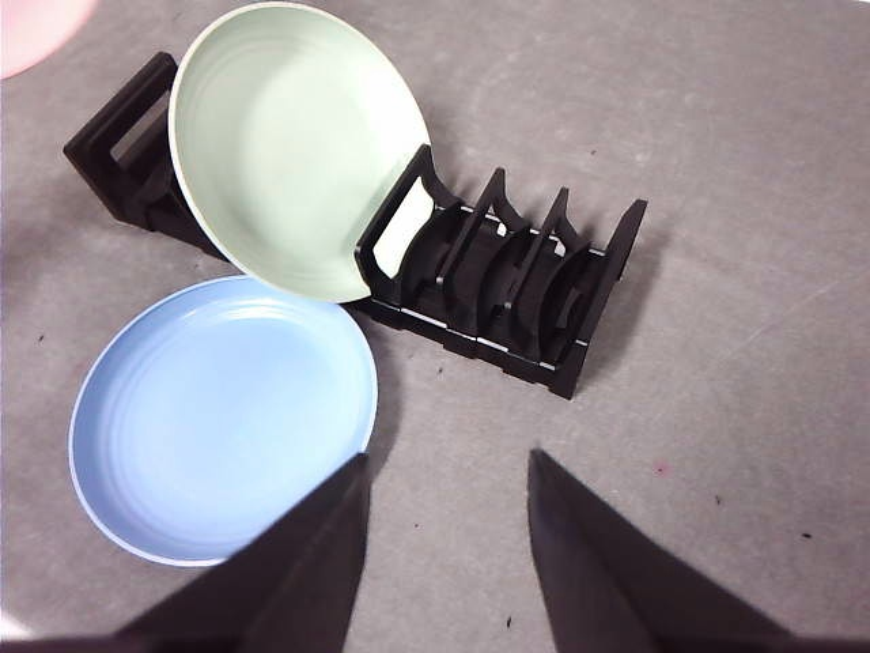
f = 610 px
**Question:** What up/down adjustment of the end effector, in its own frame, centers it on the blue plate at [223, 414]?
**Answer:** Move 13.6 centimeters down.

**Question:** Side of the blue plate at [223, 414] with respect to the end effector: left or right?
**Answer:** Left, judging by the image.

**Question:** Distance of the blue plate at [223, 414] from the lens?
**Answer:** About 41.8 centimeters from the camera.

